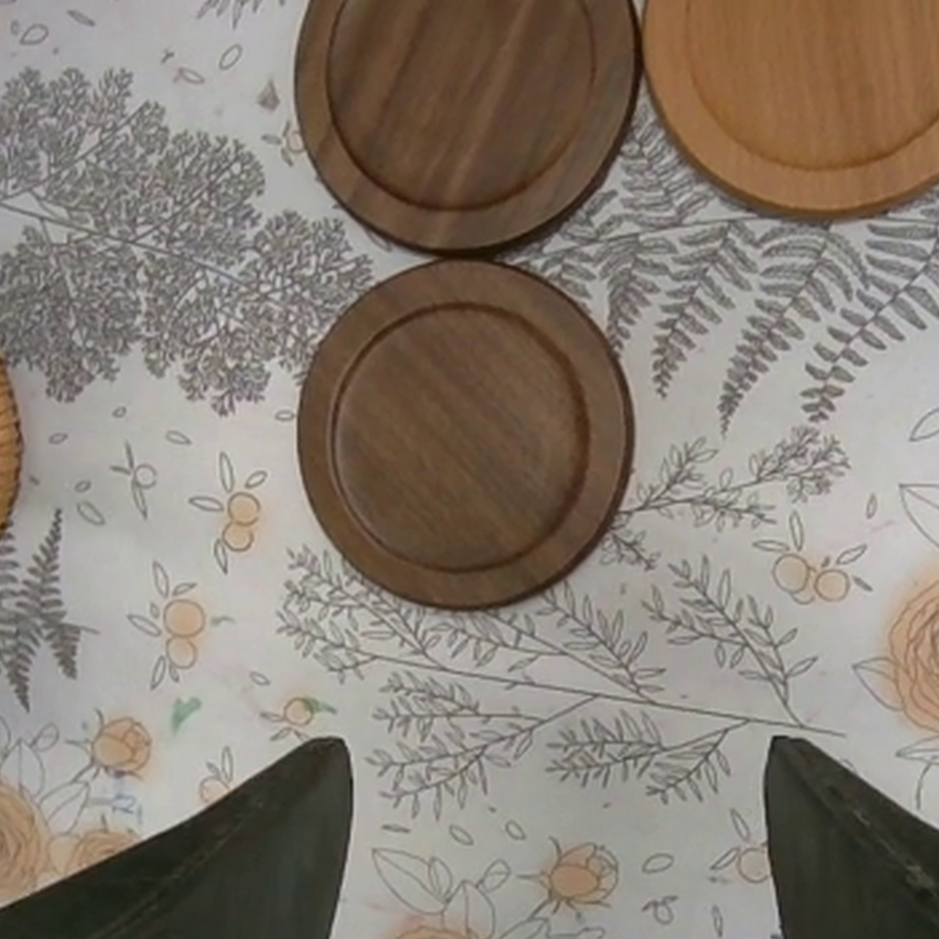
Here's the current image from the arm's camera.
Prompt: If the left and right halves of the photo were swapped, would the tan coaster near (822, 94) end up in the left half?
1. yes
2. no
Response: 1

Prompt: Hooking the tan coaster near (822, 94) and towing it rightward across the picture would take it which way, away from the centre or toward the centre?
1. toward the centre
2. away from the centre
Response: 2

